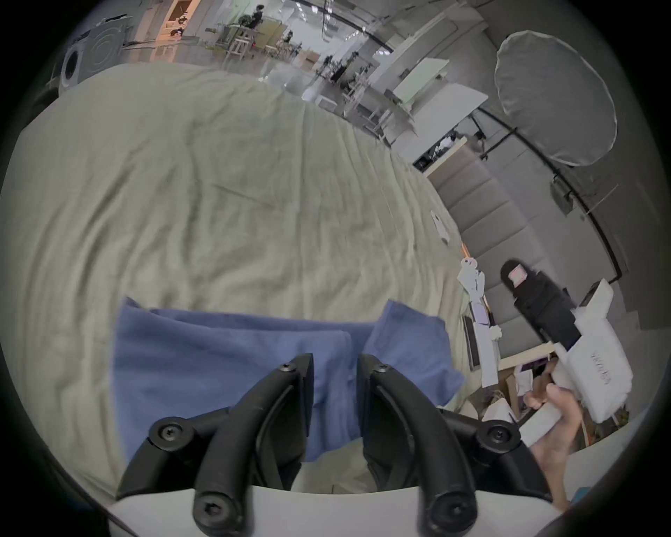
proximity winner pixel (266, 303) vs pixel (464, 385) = pixel (266, 303)
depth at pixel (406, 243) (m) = 0.47
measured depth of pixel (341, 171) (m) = 0.46
